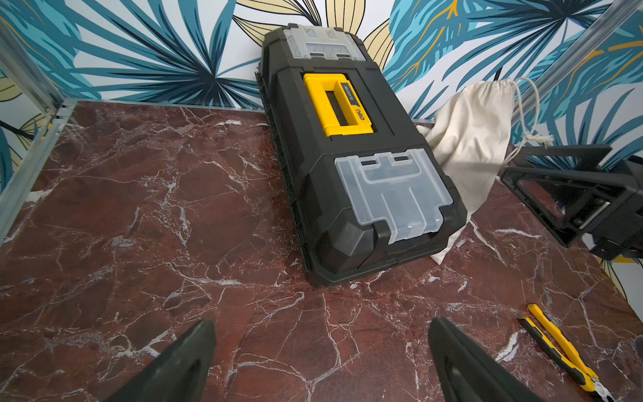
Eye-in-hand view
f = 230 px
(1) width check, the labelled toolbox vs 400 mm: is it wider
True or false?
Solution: False
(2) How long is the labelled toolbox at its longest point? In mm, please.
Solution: 401 mm
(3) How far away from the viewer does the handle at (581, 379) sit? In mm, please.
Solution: 369 mm
